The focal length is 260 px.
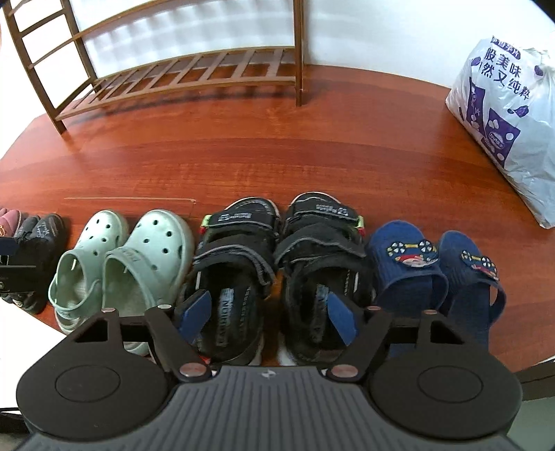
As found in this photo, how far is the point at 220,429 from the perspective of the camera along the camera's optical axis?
37mm

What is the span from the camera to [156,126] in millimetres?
457

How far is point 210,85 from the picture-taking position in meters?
0.44

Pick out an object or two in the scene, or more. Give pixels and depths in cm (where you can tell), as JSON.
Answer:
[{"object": "red-brown wooden floor", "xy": [278, 153], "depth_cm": 38.1}, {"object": "brown slatted shoe rack", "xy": [180, 76], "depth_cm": 48.4}, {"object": "black strap sandals", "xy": [315, 247], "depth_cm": 19.1}, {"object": "tied white plastic bag", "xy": [510, 115]}, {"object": "dark blue slippers", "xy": [434, 274], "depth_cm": 19.3}]

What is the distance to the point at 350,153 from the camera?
14.74 inches

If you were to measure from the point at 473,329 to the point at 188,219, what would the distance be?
0.37 m

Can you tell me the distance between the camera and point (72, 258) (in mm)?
247

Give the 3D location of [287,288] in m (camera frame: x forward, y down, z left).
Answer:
(0.193, 0.043, -0.013)

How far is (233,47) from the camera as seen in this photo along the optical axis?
0.55m

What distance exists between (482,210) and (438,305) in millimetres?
220

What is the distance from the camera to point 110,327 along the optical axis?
6.9 cm

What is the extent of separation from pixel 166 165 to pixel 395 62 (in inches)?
24.45

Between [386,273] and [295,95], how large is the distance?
16.35 inches

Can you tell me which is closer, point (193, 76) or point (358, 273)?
point (358, 273)

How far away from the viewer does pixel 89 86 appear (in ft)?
2.01

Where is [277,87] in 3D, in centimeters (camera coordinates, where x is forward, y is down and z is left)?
(50.1, -31.3, -1.6)

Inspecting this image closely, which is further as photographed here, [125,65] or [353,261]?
[125,65]

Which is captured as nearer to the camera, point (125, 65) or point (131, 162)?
point (131, 162)
